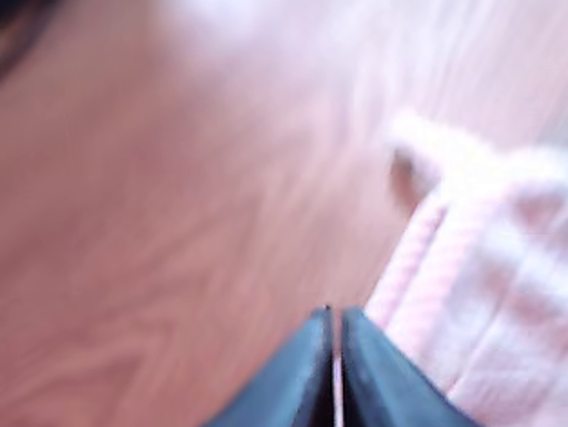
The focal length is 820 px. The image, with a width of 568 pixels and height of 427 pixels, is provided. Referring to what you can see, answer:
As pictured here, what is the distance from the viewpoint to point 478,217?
0.785 ft

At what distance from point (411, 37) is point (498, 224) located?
0.128 meters

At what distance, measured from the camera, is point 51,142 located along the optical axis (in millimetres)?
322

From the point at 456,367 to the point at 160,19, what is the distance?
21.9cm

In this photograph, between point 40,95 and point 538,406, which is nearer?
point 538,406

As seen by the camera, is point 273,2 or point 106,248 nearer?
point 106,248

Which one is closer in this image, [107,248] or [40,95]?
[107,248]

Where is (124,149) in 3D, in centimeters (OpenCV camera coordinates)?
(-6.1, -2.4, 31.4)

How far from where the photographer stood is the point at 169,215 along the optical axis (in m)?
0.291

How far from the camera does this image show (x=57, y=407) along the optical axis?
9.79 inches

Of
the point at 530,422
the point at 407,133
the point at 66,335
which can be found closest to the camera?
the point at 530,422

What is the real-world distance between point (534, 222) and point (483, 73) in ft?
0.325

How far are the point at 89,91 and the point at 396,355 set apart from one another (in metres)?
0.254

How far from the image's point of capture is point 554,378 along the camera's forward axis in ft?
0.713

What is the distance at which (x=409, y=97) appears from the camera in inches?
12.45

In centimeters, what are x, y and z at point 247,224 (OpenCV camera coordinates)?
(-1.3, 0.4, 28.5)

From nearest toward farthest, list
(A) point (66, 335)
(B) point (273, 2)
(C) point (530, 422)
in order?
(C) point (530, 422) < (A) point (66, 335) < (B) point (273, 2)

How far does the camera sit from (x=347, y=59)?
334 millimetres

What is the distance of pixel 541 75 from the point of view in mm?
316

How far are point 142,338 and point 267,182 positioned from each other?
72mm

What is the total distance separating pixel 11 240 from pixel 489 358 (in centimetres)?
16.8

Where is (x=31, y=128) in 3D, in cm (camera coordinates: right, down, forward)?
(-10.0, -3.4, 32.8)

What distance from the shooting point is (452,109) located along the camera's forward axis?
30.9 cm
